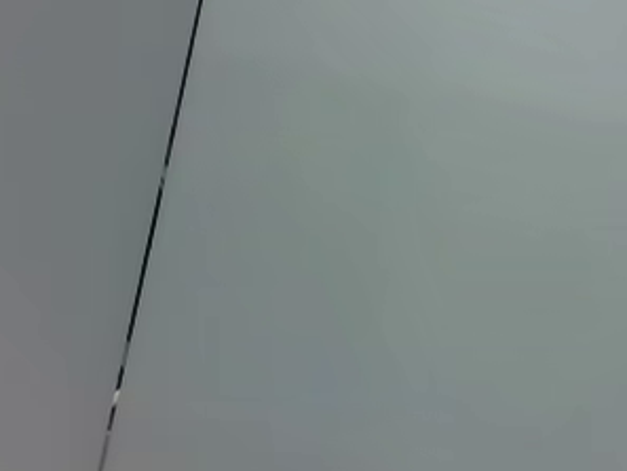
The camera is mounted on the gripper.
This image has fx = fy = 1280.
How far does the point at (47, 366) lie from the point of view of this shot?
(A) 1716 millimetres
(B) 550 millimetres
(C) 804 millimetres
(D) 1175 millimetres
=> C
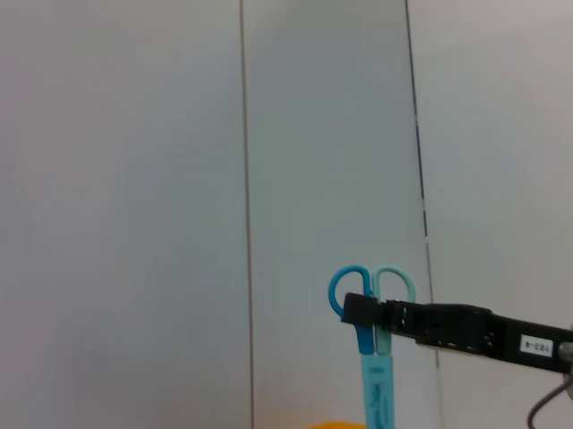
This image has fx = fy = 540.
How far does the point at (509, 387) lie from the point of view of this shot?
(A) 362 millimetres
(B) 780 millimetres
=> B
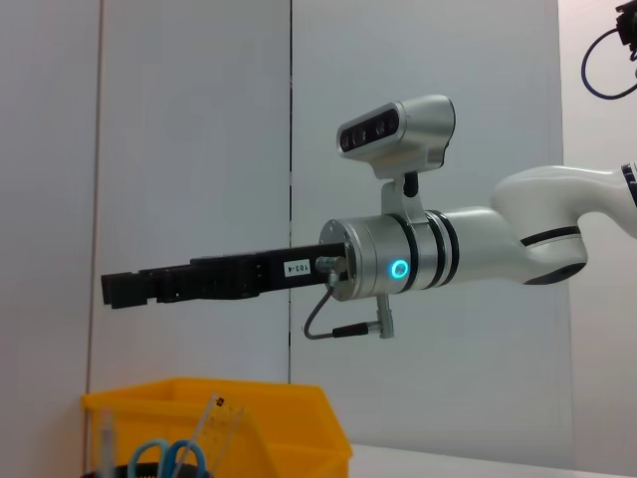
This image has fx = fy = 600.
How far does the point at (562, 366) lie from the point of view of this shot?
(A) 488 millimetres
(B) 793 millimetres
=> B
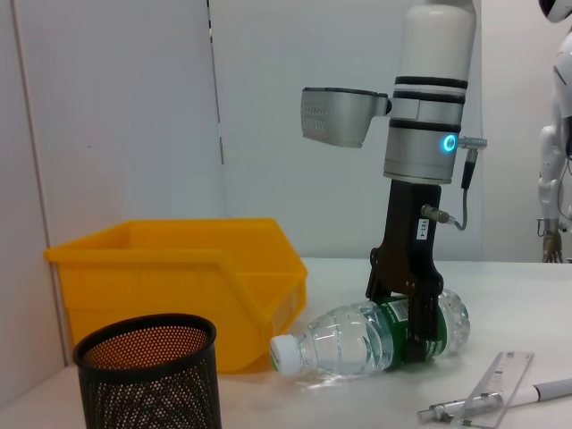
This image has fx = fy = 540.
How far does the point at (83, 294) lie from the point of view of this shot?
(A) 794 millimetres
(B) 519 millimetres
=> B
